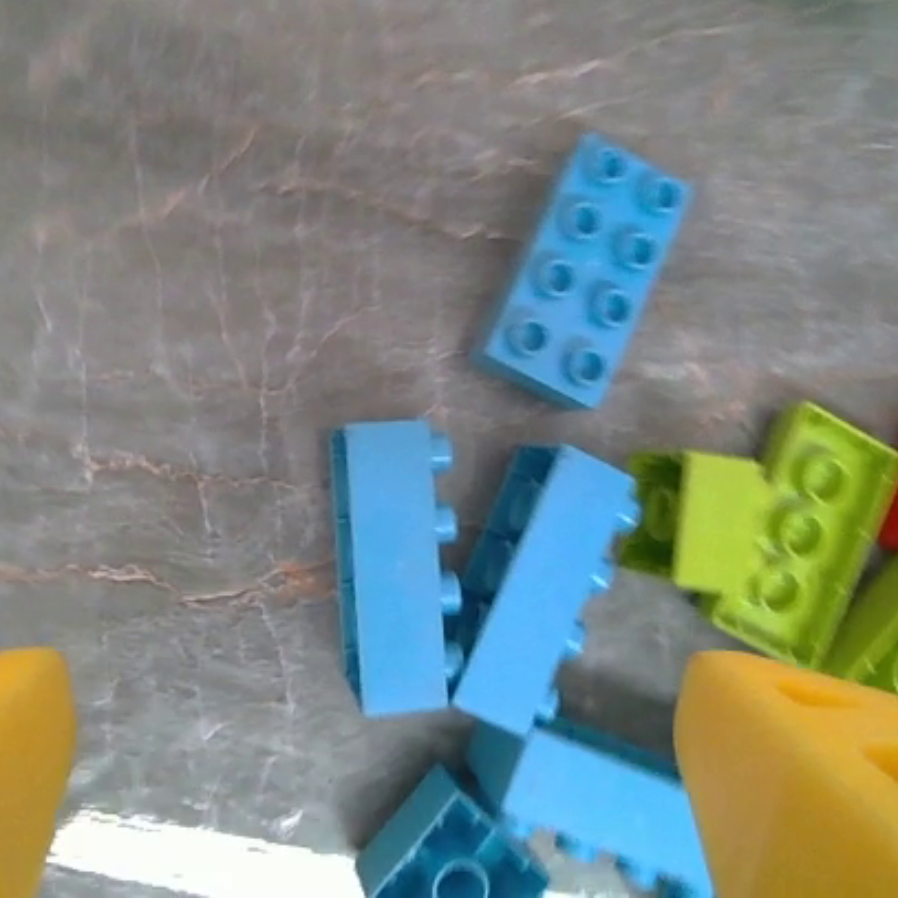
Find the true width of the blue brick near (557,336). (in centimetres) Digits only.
3.3
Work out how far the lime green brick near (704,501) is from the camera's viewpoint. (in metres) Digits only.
0.202
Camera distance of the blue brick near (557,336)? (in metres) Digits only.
0.213
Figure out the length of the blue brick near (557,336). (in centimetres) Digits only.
6.5
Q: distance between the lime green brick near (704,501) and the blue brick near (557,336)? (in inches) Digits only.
2.0
